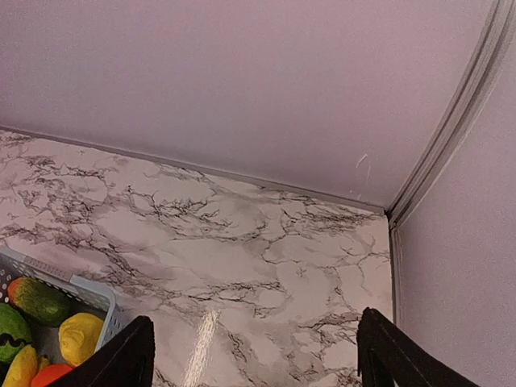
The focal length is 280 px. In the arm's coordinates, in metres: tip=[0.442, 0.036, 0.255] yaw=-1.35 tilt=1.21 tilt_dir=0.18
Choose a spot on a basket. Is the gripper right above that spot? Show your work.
Basket: pixel (17, 265)
Where the gripper would land: (233, 380)
Error right in the image ≈ -0.298 m
Error up in the image ≈ 0.089 m
Image right, in the arm's axes = (cos(yaw), sin(yaw)) = (cos(-1.35), sin(-1.35)) = (0.219, -0.976)
Image up, in the arm's axes = (-sin(yaw), cos(yaw)) = (0.976, 0.219)
Move = error right × image right + error up × image up = -0.298 × (0.219, -0.976) + 0.089 × (0.976, 0.219) = (0.022, 0.310) m
Target = tip + move = (0.442, 0.036) + (0.022, 0.310) = (0.464, 0.346) m
Length of the move = √(0.022² + 0.310²) = 0.311 m
Lined up (within 0.02 m)? 0.311 ≥ 0.02, so no
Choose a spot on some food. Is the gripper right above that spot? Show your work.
Food: pixel (38, 300)
Where the gripper would land: (233, 380)
Error right in the image ≈ -0.241 m
Error up in the image ≈ 0.050 m
Image right, in the arm's axes = (cos(yaw), sin(yaw)) = (cos(-1.35), sin(-1.35)) = (0.219, -0.976)
Image up, in the arm's axes = (-sin(yaw), cos(yaw)) = (0.976, 0.219)
Move = error right × image right + error up × image up = -0.241 × (0.219, -0.976) + 0.050 × (0.976, 0.219) = (-0.004, 0.246) m
Target = tip + move = (0.442, 0.036) + (-0.004, 0.246) = (0.438, 0.282) m
Length of the move = √((-0.004)² + 0.246²) = 0.246 m
Lined up (within 0.02 m)? 0.246 ≥ 0.02, so no
